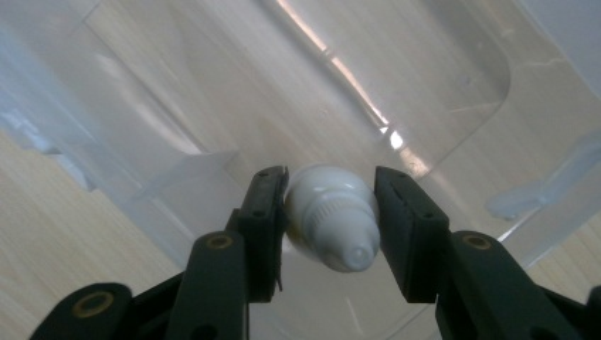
(1) distance from camera to the surface at (258, 128)? I need it in cm. Return JSON.
Solution: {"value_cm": 19.3}
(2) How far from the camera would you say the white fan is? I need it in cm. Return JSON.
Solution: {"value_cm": null}
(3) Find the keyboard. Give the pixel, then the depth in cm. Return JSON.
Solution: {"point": null, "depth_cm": null}
(4) Where in the image do you see a small white bottle, and how far from the camera (in cm)? Return JSON.
Solution: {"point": [329, 217], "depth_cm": 7.9}
